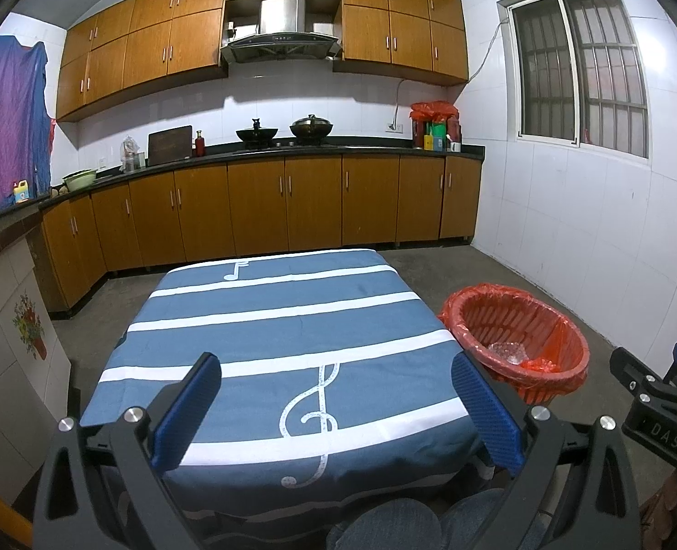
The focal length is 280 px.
In this image, which is closer: the point at (541, 166) or the point at (470, 257)?
point at (541, 166)
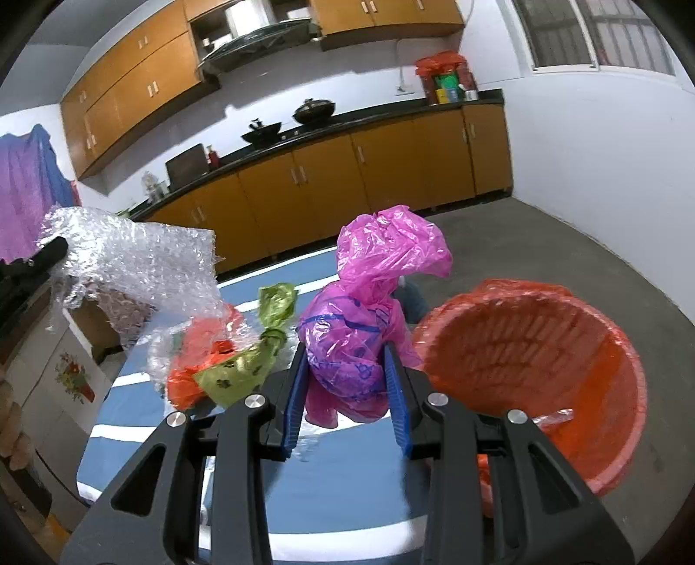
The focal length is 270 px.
In this image, which is closer: the point at (482, 204) or the point at (413, 321)?
point at (413, 321)
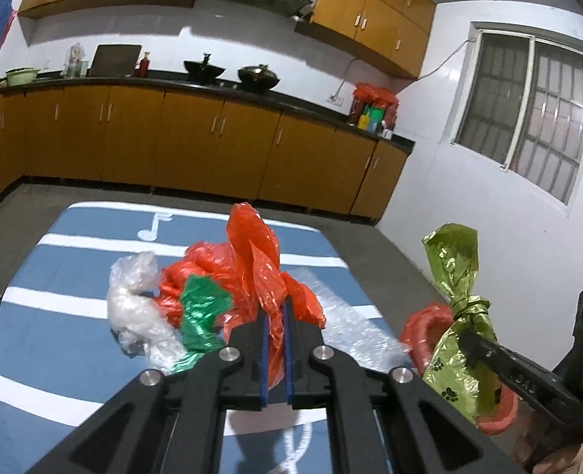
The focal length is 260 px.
In this image, which is closer: the point at (198, 42) or the point at (223, 394)?
point at (223, 394)
